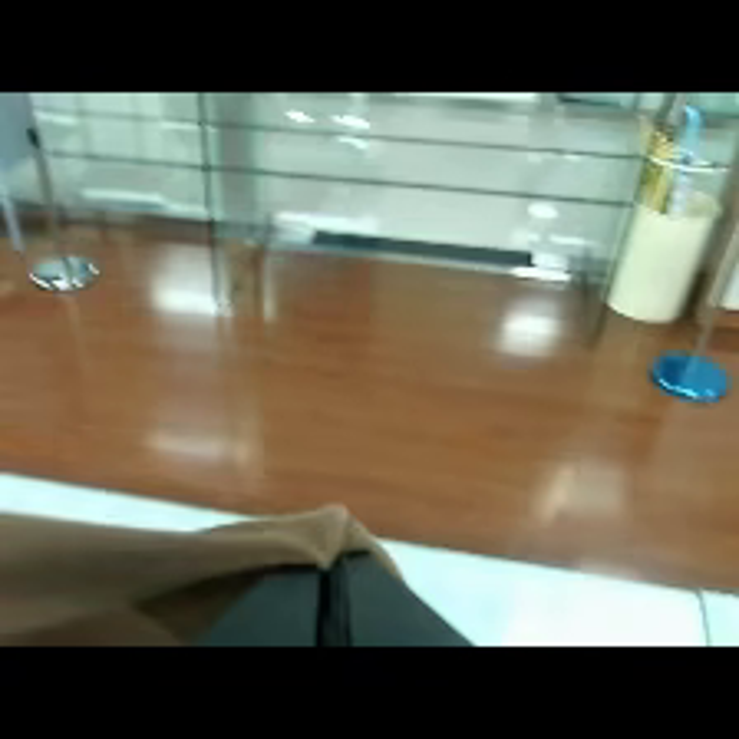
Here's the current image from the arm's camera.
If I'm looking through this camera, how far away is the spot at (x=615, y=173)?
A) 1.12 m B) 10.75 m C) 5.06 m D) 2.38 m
A)
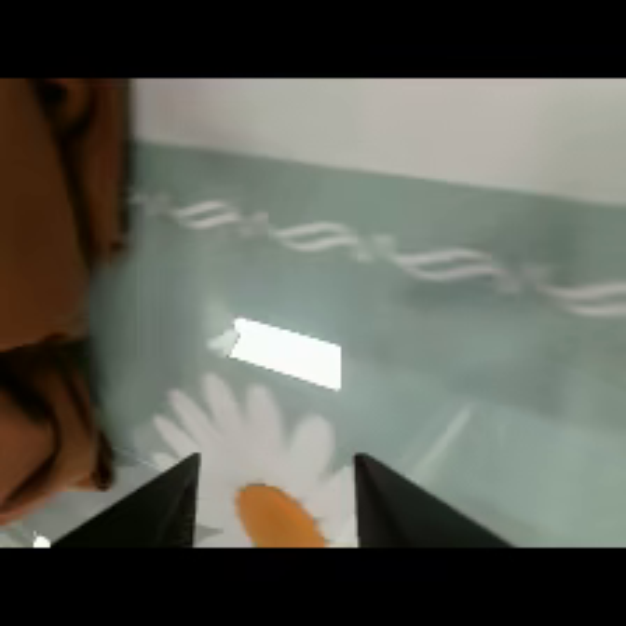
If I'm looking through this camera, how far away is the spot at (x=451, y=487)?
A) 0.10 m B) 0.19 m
B)
